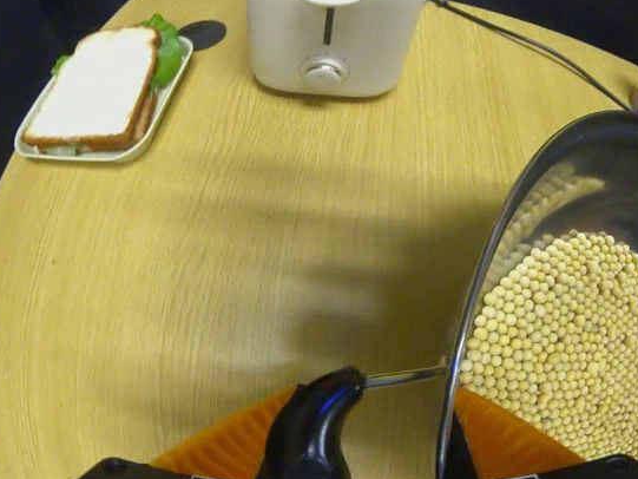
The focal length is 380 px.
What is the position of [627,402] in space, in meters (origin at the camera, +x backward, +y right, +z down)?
(-0.146, 0.176, 0.113)

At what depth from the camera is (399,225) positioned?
228 mm

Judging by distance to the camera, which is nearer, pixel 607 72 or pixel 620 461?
pixel 620 461

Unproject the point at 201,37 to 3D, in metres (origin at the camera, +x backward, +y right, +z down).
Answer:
(-0.280, -0.113, -0.200)

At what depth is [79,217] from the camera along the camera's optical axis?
0.219 meters

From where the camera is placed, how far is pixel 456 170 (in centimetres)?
24.4

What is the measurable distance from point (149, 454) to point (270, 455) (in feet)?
0.453

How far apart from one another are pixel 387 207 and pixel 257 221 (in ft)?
0.265

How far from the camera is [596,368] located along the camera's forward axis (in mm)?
153

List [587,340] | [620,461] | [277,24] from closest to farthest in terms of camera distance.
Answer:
[620,461], [587,340], [277,24]

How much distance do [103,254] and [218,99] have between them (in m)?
0.147

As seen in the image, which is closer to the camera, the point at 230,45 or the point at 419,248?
the point at 419,248

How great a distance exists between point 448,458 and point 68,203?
10.59 inches

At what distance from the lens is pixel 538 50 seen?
30.6 cm

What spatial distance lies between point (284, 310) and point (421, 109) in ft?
0.628

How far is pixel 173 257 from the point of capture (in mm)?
214

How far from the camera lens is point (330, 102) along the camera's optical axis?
0.260m

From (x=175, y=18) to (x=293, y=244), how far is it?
0.287 meters

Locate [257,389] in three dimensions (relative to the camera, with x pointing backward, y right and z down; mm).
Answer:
(-190, -36, 93)

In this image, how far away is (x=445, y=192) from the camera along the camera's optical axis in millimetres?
238

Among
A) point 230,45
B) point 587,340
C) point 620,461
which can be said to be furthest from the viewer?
point 230,45

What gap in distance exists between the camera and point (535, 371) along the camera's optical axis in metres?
0.151

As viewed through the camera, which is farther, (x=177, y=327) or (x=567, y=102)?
(x=567, y=102)
